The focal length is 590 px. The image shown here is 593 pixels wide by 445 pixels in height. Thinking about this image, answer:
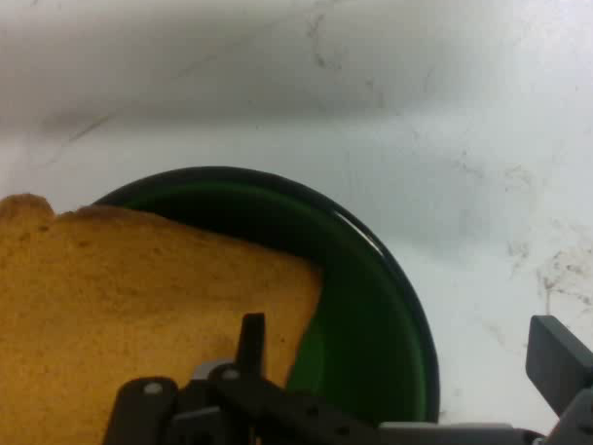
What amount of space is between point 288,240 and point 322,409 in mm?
121

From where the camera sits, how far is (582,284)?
0.849 feet

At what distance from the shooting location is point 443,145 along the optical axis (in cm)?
26.2

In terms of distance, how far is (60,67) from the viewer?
0.890ft

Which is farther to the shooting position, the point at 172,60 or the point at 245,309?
the point at 172,60

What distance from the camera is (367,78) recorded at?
264mm

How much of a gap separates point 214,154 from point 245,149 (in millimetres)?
14

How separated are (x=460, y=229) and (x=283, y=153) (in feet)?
0.28

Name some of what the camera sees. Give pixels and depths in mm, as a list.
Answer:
- toast [129,314]: 209 mm
- plate [374,314]: 225 mm

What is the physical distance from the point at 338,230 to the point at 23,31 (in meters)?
0.18

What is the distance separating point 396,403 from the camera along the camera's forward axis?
0.22m

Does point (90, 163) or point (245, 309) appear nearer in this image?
point (245, 309)

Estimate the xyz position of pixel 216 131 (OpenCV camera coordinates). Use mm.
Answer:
(-36, -41, 268)

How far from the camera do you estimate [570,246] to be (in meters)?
0.26

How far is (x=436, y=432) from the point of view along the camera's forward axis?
0.11m

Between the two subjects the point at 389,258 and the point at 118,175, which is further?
the point at 118,175

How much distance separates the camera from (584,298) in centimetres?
25.9

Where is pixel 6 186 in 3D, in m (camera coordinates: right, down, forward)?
(-0.133, -0.017, 0.273)
